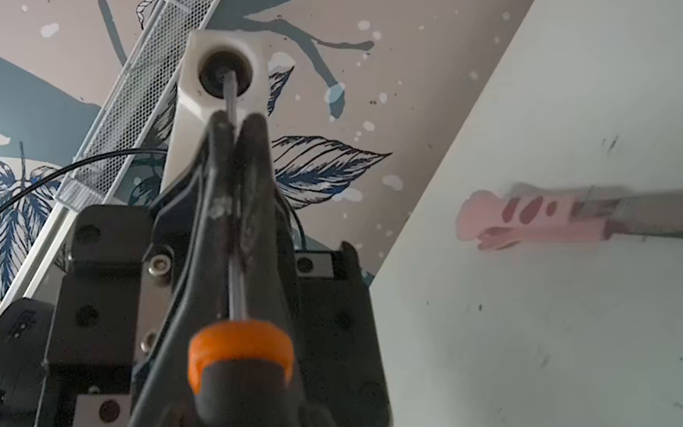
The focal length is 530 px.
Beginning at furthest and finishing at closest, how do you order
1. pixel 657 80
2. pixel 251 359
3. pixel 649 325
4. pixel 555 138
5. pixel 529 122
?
1. pixel 529 122
2. pixel 555 138
3. pixel 657 80
4. pixel 649 325
5. pixel 251 359

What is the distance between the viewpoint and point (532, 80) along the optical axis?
55.8cm

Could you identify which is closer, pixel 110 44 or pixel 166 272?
pixel 166 272

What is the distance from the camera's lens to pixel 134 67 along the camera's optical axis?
57.0 centimetres

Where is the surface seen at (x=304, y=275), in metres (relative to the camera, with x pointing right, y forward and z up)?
(-0.014, 0.189, -0.019)

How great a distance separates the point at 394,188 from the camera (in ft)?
2.35

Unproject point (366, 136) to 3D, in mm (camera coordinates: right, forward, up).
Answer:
(27, 693, 96)

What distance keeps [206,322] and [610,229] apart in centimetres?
33.6

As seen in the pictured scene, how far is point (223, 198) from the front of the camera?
0.10 meters

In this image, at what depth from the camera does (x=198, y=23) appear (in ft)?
1.83

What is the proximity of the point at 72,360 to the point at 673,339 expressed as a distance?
0.30 m

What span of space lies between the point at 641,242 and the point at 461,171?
0.804 ft

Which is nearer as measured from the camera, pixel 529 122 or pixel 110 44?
pixel 529 122

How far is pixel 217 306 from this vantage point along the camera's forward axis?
0.11 m

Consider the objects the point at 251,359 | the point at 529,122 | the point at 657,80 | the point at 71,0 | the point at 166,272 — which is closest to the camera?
the point at 251,359

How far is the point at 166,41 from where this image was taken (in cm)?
56.7

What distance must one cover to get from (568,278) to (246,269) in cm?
34.2

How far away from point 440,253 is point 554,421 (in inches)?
8.46

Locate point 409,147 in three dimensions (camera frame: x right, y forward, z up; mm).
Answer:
(82, 707, 84)

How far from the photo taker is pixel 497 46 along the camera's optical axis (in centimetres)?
69.6

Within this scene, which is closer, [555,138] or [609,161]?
[609,161]

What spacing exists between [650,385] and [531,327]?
94 millimetres

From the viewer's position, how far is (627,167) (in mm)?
401
